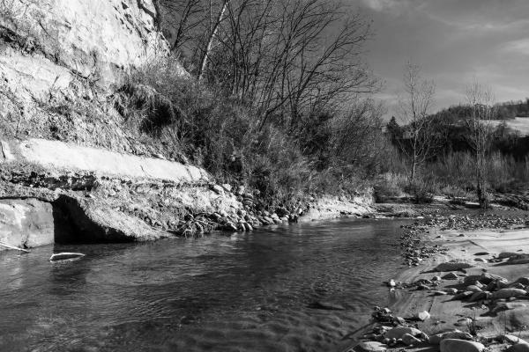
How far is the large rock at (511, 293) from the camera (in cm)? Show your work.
Edge pixels: (491, 295), (526, 292)
True size ≈ 25.7 cm
Size in pixels = √((526 − 491)² + (295 − 292)²) = 35 px
Focal length ≈ 390 px
Depth = focal length × true size / size in pixels = 390 × 25.7 / 35 = 286.4 cm
